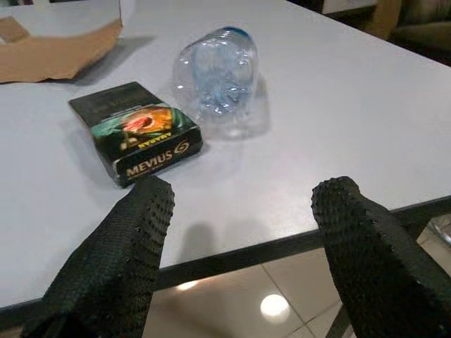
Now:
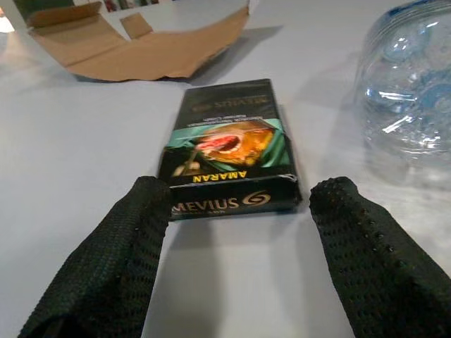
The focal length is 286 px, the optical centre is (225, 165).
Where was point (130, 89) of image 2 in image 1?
[13, 90]
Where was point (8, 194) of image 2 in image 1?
out of view
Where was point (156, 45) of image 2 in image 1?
[34, 49]
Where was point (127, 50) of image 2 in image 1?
[2, 53]
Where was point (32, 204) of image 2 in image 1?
out of view
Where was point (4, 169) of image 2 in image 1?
out of view
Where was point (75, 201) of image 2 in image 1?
out of view
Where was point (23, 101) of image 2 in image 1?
out of view
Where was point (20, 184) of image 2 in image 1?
out of view
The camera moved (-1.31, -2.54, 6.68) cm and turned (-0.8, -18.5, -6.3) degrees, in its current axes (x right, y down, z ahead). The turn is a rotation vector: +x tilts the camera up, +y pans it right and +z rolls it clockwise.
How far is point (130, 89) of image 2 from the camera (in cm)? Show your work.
In image 1: (13, 90)
Lens distortion: small
Corrected for the turn = (13, 90) rotated by (0.8, 18.5, 6.3) degrees = (139, 83)
Shift in x = 139 − 130 = 9 px, too small to triangulate
Depth ≈ 24.8 cm
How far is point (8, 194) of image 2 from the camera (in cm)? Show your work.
In image 1: out of view, so can't triangulate
Depth ≈ 15.8 cm
